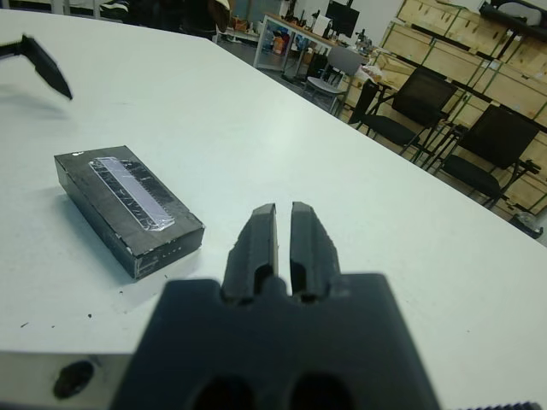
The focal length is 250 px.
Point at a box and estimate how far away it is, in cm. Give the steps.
Pixel: (128, 210)
Edge pixels: (92, 229), (157, 177)
Span in the image = sqrt((157 - 92)^2 + (229 - 177)^2) = 83 px
Real span: about 6.3 cm
Distance = focal length * real span / span in the image = 250 * 6.3 / 83 = 19.0 cm
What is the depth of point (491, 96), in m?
2.133
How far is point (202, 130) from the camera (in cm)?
36.8
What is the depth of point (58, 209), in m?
0.195
